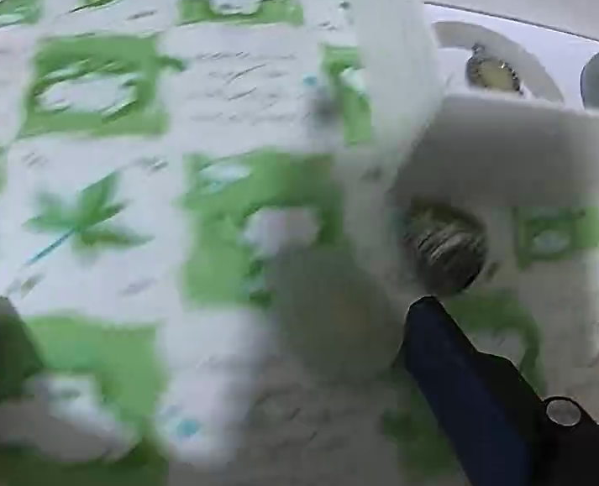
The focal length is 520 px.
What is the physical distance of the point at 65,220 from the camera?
0.118 metres

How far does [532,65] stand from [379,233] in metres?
0.102

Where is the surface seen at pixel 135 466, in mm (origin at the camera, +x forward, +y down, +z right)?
(98, 48, -32)

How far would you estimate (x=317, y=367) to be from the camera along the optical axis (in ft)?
0.383

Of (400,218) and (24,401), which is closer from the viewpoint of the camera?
(24,401)

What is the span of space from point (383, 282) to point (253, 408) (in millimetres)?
45

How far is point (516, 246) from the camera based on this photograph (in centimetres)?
14.5

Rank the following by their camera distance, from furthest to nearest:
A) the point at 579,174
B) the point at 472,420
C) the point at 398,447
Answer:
the point at 579,174 > the point at 398,447 > the point at 472,420

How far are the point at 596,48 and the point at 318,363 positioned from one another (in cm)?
19.6

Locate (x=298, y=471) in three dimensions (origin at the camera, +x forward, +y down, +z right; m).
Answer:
(0.106, 0.050, 0.002)

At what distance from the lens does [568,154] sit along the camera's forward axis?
0.127 meters

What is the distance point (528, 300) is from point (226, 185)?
0.297ft

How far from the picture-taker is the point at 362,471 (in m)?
0.108

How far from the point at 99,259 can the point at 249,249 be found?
0.036 m

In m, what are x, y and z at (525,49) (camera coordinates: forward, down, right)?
(0.177, -0.070, 0.091)

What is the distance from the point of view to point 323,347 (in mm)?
119

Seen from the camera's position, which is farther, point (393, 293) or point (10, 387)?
point (393, 293)

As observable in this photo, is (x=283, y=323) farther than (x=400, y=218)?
No

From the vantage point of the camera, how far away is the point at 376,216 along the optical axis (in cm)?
13.8

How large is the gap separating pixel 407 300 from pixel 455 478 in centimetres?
4.7

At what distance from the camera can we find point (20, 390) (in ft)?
0.323

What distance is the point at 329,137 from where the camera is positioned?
0.146 metres

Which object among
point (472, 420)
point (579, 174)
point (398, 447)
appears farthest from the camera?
point (579, 174)
